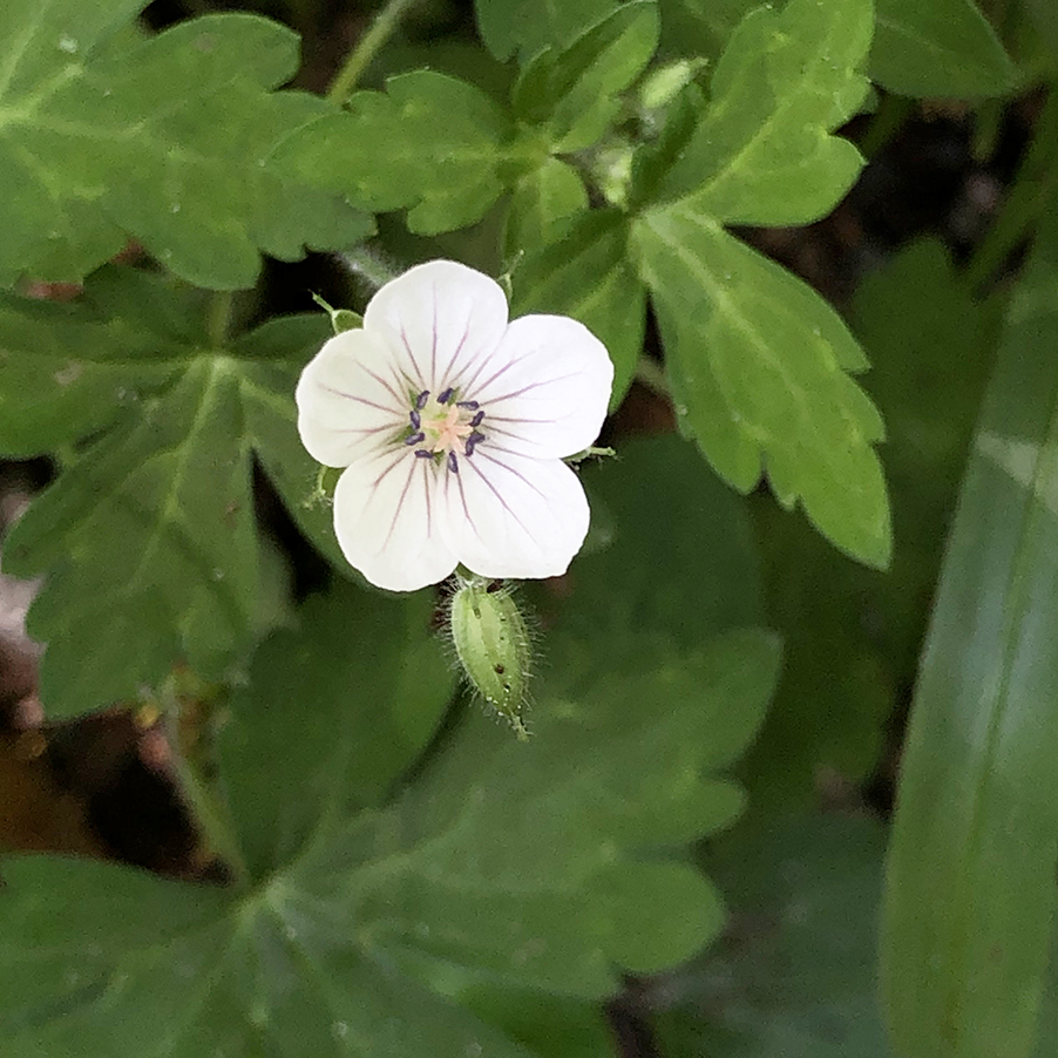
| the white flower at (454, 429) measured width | 1.5 cm |
